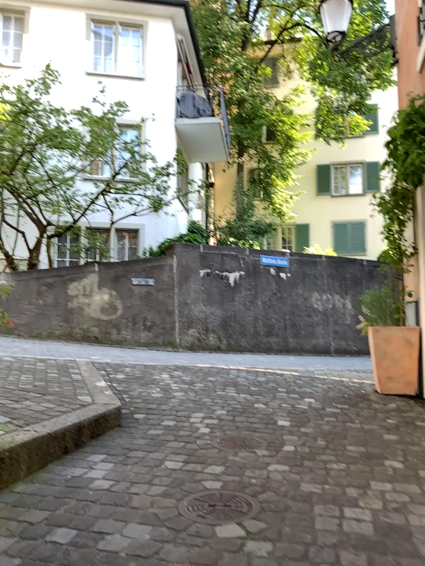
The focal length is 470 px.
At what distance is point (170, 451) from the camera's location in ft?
7.79

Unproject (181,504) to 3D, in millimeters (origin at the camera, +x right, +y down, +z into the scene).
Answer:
(-119, 833, 1760)

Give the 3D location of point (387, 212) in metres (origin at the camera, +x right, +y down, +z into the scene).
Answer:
(1.69, -0.67, 4.58)

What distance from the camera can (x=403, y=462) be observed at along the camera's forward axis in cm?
225

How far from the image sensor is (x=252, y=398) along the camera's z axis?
12.0ft

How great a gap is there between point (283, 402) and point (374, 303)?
5.55 feet

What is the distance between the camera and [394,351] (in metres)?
4.35

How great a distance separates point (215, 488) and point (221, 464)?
287mm

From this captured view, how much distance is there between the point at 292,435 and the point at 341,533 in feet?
3.75

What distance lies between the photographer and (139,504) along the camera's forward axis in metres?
1.76

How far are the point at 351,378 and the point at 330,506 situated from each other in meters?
3.31

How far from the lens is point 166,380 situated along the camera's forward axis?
4.28 m

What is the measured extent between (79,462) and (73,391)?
925mm

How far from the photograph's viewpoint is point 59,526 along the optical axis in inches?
62.6

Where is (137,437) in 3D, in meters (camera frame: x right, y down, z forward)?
(-0.42, 0.86, 2.59)

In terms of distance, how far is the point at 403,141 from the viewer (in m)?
3.84

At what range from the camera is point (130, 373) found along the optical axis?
448cm
